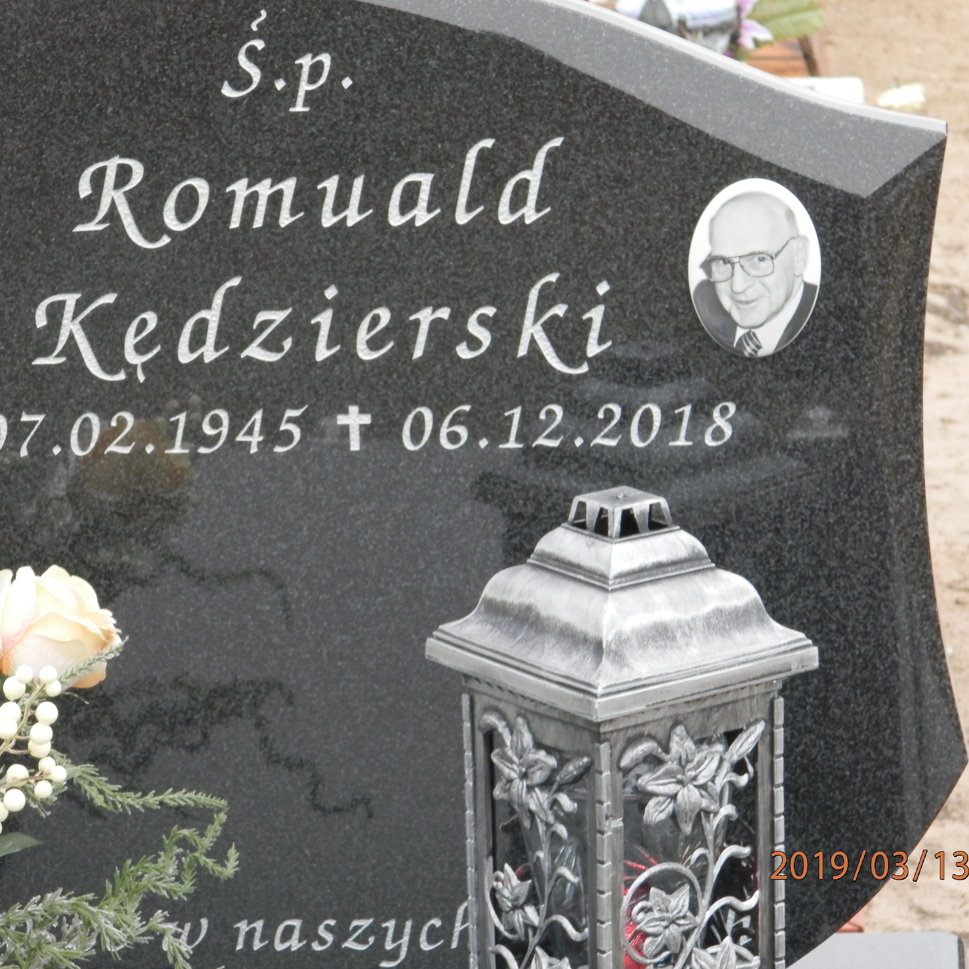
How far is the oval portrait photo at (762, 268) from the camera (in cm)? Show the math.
Opposite edges: (754, 178), (754, 358)
Real size: about 12.0 cm
Size in the image = 358 - 178 = 180 px
Focal length: about 4940 px
Depth = focal length * real size / size in the image = 4940 * 12.0 / 180 = 329.3 cm
